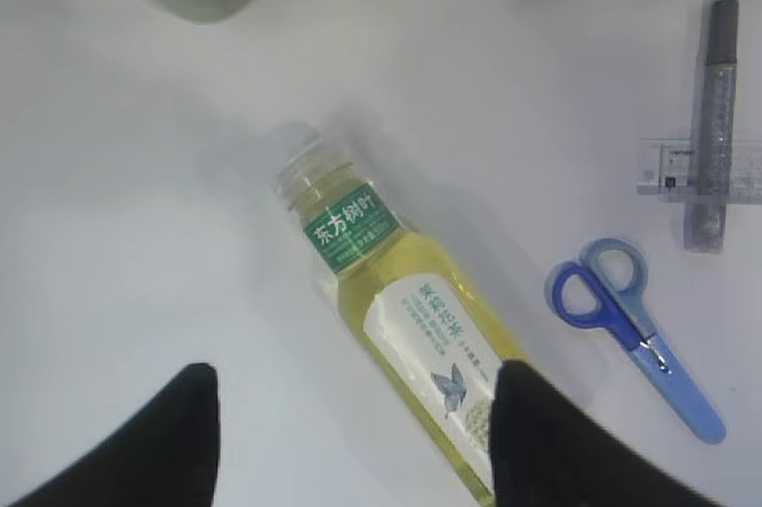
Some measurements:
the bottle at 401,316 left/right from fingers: Right 0.023 m
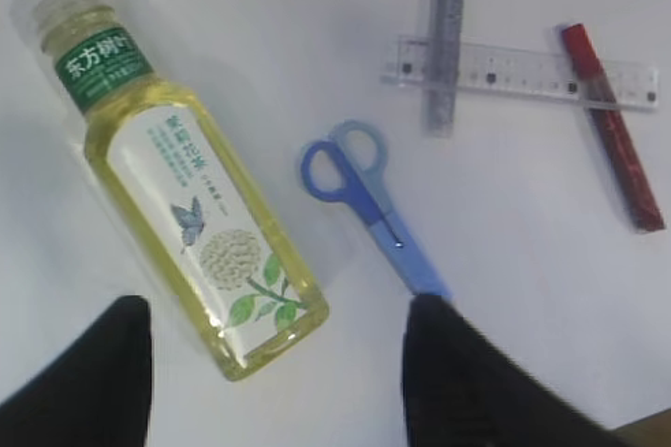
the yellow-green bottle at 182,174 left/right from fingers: Left 0.042 m
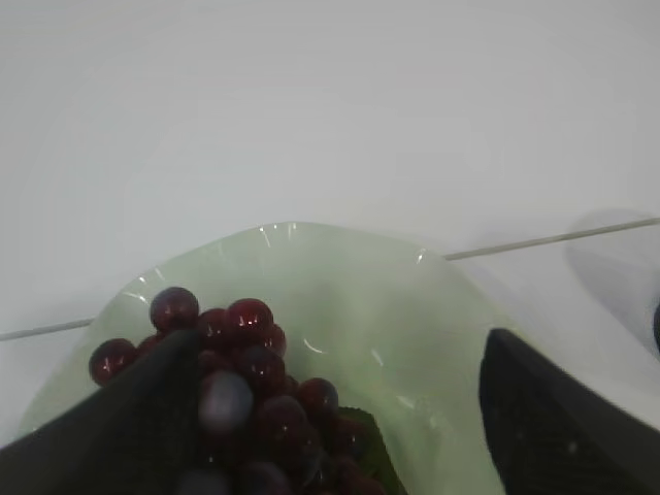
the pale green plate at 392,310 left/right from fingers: Right 0.028 m
